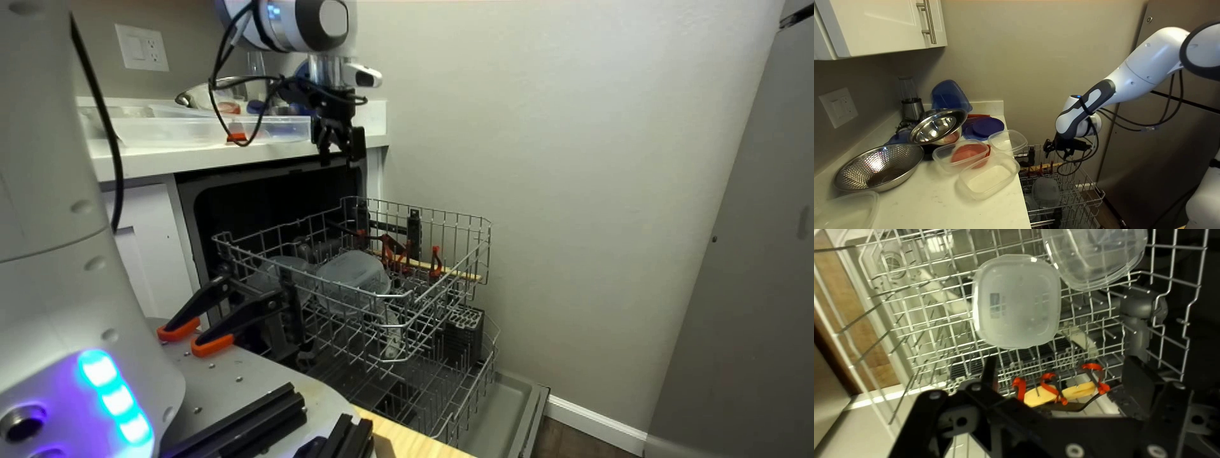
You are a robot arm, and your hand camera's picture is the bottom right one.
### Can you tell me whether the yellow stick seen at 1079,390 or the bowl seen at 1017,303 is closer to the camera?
bowl

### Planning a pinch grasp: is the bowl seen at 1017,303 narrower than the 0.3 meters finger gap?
yes

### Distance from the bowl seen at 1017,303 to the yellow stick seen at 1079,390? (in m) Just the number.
0.302

